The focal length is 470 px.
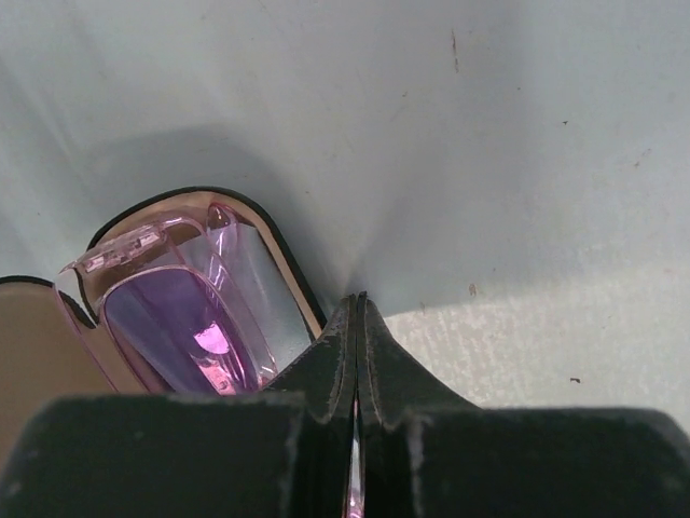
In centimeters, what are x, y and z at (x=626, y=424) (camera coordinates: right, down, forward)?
(2.0, 1.2, 3.2)

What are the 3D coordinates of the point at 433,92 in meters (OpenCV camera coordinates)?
(0.023, -0.042, 0.117)

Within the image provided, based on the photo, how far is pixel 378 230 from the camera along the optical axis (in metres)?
0.138

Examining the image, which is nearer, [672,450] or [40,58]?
[672,450]

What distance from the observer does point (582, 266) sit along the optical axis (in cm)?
12.8

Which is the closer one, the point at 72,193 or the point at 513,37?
the point at 513,37

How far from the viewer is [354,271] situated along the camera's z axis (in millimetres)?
146

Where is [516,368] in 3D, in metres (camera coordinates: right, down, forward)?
(0.056, 0.035, 0.148)

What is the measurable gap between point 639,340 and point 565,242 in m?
0.040

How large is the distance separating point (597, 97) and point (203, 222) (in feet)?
0.353

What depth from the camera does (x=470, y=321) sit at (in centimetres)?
14.5

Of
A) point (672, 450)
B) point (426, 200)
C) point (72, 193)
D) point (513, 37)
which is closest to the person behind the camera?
point (672, 450)

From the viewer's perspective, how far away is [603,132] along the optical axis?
11.2cm

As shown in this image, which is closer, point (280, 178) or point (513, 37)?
point (513, 37)

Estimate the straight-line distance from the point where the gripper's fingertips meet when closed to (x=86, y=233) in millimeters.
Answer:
98

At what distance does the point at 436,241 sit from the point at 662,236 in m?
0.060

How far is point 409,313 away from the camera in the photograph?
0.487ft

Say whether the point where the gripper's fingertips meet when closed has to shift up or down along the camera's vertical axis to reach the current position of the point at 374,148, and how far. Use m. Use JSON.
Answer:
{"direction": "up", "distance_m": 0.047}

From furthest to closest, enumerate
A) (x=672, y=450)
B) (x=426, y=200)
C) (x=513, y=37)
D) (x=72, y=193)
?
1. (x=72, y=193)
2. (x=426, y=200)
3. (x=513, y=37)
4. (x=672, y=450)

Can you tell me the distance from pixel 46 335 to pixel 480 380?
0.132 m

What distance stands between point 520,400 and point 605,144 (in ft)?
0.284

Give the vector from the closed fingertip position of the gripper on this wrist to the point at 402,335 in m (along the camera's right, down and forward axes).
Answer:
(0.015, 0.008, 0.003)

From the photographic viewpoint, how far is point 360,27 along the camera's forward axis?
11.5cm

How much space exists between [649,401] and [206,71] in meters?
0.166

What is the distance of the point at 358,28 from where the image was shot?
11.5cm

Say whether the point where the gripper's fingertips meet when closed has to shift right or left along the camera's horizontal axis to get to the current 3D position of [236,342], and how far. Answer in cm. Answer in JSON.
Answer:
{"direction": "left", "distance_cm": 3.6}

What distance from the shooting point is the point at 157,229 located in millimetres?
128
